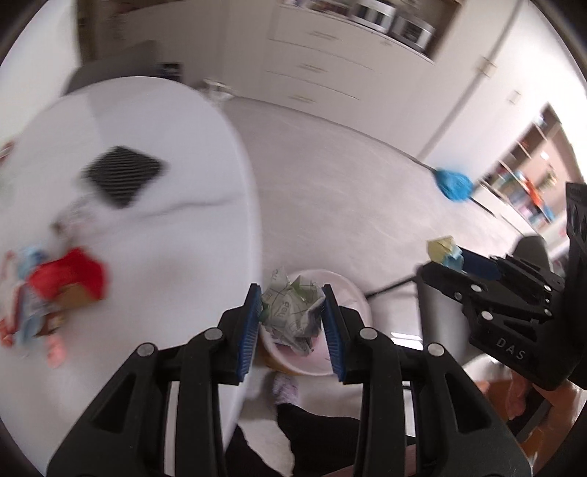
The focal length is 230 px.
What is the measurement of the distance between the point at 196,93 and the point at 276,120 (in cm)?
136.6

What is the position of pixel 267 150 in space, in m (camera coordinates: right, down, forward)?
(-0.153, -0.605, 1.462)

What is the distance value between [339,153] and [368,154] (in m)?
0.286

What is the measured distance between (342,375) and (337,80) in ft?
6.184

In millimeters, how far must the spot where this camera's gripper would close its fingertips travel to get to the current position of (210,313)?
147

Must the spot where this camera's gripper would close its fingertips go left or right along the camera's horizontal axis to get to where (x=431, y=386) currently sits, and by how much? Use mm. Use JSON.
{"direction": "right", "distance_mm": 45}

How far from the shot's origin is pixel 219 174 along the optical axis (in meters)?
0.330

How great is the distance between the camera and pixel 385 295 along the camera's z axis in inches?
44.65

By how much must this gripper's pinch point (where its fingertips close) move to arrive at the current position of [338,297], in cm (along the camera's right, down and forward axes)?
(13.1, 12.4, 45.3)

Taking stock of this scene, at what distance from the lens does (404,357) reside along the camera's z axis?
6.6 centimetres

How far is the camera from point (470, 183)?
65.06 inches

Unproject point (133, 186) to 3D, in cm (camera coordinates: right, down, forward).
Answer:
(-22.7, -7.6, 26.5)

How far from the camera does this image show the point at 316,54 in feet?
4.101

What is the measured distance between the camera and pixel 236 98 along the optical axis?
1723 millimetres

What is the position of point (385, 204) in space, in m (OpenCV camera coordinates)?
(0.671, -0.242, 1.466)

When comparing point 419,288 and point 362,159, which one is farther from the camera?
point 362,159

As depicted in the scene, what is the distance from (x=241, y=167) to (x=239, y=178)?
0.025 meters

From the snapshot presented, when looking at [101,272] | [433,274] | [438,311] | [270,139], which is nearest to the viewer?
[433,274]

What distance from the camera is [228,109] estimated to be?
1.621 meters

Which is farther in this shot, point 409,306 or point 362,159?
point 362,159

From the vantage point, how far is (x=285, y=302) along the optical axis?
122 mm

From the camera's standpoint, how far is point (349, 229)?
1.291 meters

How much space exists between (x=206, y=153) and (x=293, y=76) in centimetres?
160.8

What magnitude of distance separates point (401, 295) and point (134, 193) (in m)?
1.305

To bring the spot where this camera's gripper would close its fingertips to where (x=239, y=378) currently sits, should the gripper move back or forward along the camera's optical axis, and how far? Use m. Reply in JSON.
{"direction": "back", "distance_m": 0.066}

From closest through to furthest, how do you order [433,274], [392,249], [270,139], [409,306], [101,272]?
1. [433,274]
2. [101,272]
3. [409,306]
4. [392,249]
5. [270,139]

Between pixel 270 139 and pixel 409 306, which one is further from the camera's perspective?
pixel 270 139
